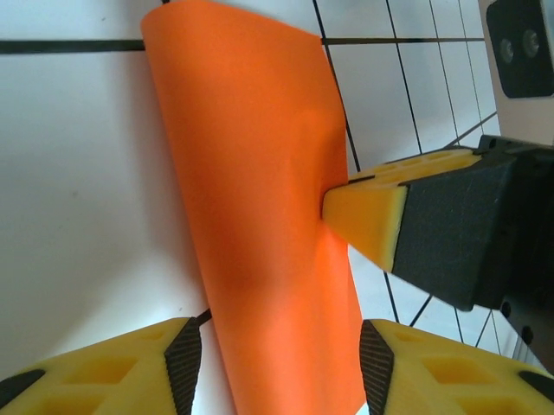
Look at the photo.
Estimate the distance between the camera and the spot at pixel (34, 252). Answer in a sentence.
The range from the camera to the spot at pixel (34, 252) is 9cm.
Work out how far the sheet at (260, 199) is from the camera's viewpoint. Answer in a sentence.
The sheet at (260, 199) sits 12cm from the camera.
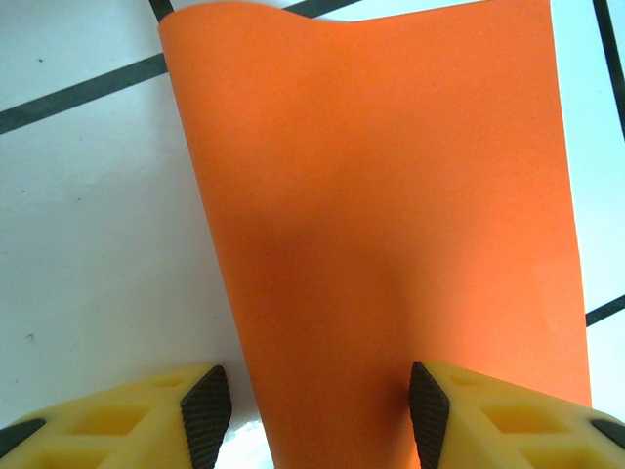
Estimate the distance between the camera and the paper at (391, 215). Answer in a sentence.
The range from the camera to the paper at (391, 215) is 9cm.
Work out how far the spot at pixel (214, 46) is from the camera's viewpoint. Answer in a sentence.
The spot at pixel (214, 46) sits 8cm from the camera.
